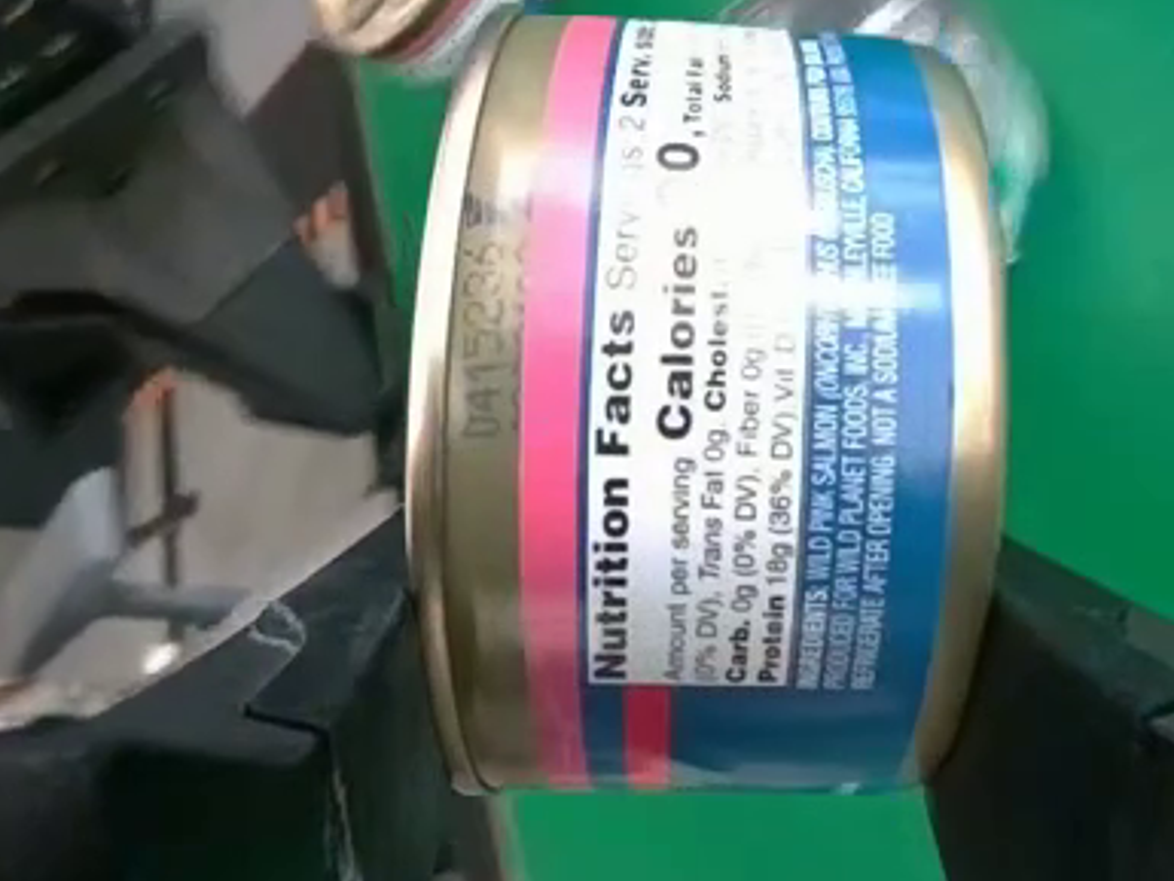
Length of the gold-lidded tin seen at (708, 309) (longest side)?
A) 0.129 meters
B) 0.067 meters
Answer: B
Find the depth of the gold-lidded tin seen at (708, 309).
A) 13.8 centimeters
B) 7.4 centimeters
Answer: B
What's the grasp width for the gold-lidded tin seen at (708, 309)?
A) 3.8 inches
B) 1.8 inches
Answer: B
